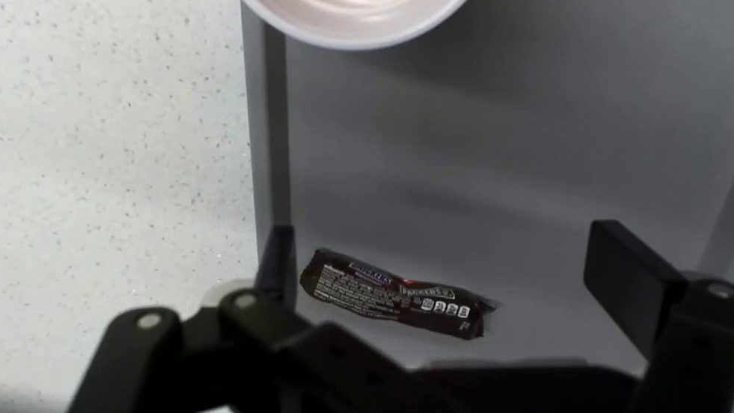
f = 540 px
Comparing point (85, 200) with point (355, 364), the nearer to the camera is point (355, 364).
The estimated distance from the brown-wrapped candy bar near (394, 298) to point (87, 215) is 212mm.
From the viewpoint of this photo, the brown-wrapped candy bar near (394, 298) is 349mm away.
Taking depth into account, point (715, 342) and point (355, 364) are 59mm apart.
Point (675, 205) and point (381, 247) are 182mm apart.
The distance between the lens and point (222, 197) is 348mm.
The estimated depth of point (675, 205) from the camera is 342mm.
